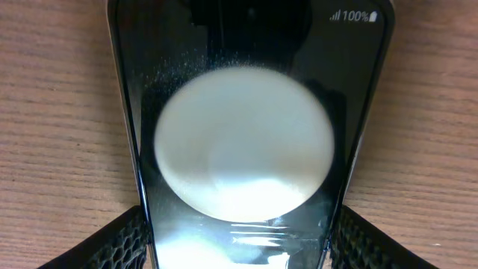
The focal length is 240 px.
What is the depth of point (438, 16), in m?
0.067
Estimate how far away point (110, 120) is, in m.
0.080
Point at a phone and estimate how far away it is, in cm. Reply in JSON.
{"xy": [317, 40], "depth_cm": 6.2}
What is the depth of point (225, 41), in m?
0.062
